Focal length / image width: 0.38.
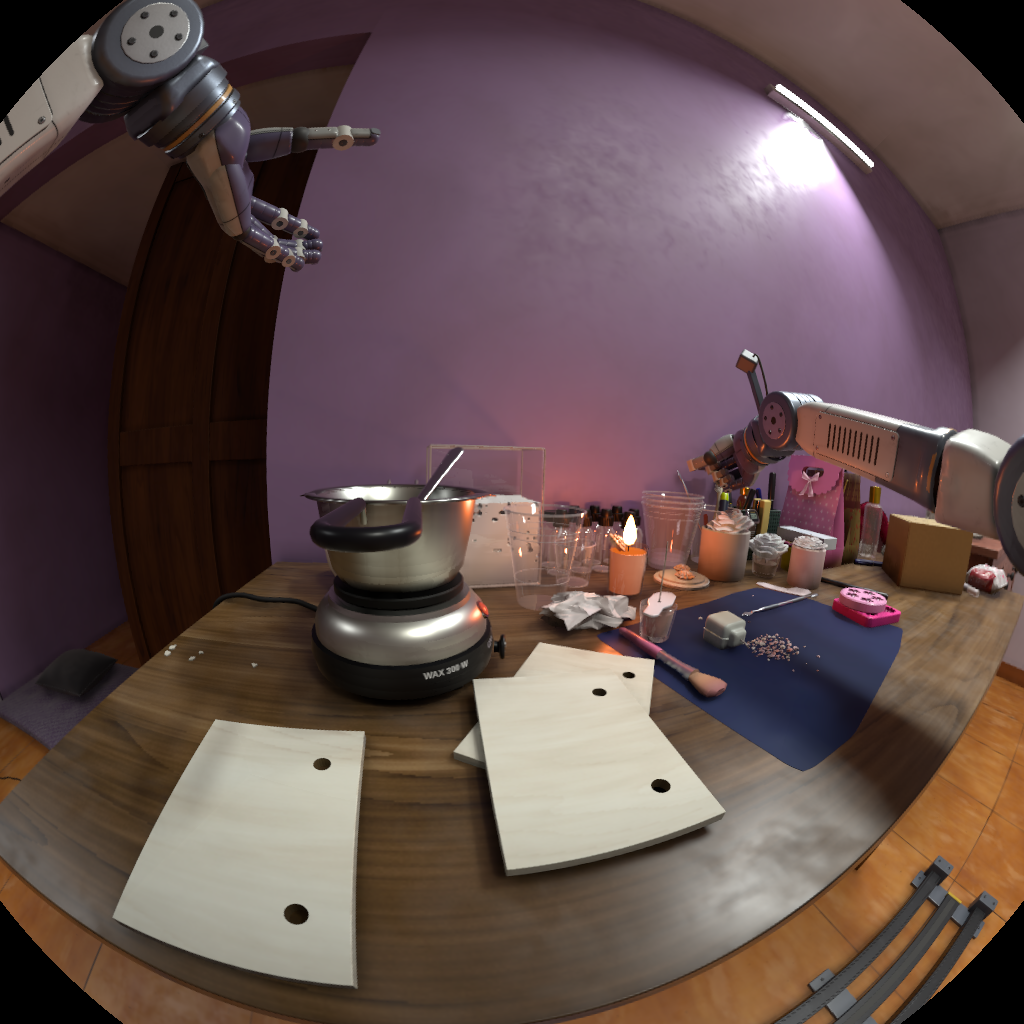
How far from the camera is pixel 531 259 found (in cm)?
51.0

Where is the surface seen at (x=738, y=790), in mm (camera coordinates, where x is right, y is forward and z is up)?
(113, 134, -139)

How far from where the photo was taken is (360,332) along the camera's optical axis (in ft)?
1.582

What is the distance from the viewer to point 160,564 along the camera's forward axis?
0.780 metres

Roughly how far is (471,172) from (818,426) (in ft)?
2.064

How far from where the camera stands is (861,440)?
239 mm

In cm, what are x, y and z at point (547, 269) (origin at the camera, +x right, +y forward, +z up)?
(5.5, 51.7, 37.5)

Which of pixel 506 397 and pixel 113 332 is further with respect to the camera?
pixel 113 332

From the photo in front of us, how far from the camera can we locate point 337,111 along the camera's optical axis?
15.29 inches

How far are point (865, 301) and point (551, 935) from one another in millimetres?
1408

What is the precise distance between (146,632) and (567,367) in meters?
1.385

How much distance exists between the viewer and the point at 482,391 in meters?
0.529

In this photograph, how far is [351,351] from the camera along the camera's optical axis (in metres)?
0.484

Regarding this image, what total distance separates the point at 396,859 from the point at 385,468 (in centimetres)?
47.7

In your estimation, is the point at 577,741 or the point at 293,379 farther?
the point at 293,379

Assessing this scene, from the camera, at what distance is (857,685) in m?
0.194

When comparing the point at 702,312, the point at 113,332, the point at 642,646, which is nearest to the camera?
the point at 642,646

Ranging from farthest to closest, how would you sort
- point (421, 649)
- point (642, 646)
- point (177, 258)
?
point (177, 258) → point (642, 646) → point (421, 649)

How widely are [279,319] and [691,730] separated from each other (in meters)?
0.668

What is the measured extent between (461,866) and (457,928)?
0.098ft

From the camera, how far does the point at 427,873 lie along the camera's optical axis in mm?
100

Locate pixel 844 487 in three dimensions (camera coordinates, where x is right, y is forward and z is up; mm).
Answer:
(625, 539, 46)

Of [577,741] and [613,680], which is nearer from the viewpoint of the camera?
[577,741]
